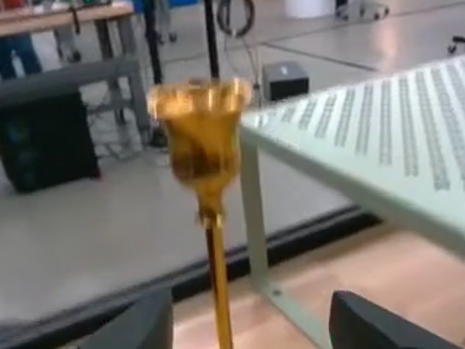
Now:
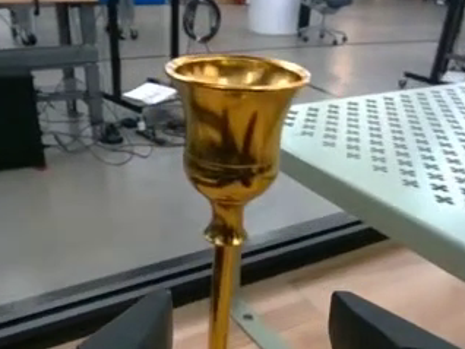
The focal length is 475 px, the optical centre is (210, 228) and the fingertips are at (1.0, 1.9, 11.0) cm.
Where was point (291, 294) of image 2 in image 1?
[317, 270]
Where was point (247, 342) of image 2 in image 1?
[276, 314]
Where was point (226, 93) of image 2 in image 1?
[192, 117]
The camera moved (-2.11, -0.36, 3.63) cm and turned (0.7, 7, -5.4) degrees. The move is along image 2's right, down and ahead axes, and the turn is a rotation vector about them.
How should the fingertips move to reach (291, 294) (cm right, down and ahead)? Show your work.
Same point in image 1: (317, 270)
Lens distortion: small
Corrected for the turn = (317, 270) rotated by (-0.7, -7, 5.4) degrees = (253, 282)
Parallax in x = 253 - 291 = -38 px
Pixels from centre = 253 - 210 = 43 px
Depth = (focal length * move right - pixels from centre * move ahead) / parallax = (475 * (-2.11) - 43 * 3.63) / (-38) = (-1002.25 - 156.09) / (-38) = -1158.34 / (-38) = 30.5 cm
Right of the camera = (x - centre x) * depth / focal length = (291 - 210) * 30.5 / 475 = 5.2 cm
Down from the camera = (y - centre y) * depth / focal length = (294 - 228) * 30.5 / 475 = 4.2 cm
From the fingertips = (right, down, depth) - fingertips = (5.2, 4.2, 30.5) - (1.0, 1.9, 11.0) = (4.2, 2.3, 19.5) cm
If I closed now, would that point be between the fingertips? no
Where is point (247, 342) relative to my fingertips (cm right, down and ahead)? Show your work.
Same point in image 1: (276, 314)
Lens distortion: small
Corrected for the turn = (276, 314) rotated by (-0.7, -7, 5.4) degrees = (209, 322)
Parallax in x = 209 - 247 = -38 px
Pixels from centre = 209 - 210 = -1 px
Depth = (focal length * move right - pixels from centre * move ahead) / parallax = (475 * (-2.11) - (-1) * 3.63) / (-38) = (-1002.25 - (-3.63)) / (-38) = -998.62 / (-38) = 26.3 cm
Right of the camera = (x - centre x) * depth / focal length = (247 - 210) * 26.3 / 475 = 2.0 cm
Down from the camera = (y - centre y) * depth / focal length = (342 - 228) * 26.3 / 475 = 6.3 cm
From the fingertips = (right, down, depth) - fingertips = (2.0, 6.3, 26.3) - (1.0, 1.9, 11.0) = (1.0, 4.4, 15.3) cm
If I closed now, would that point be between the fingertips? no
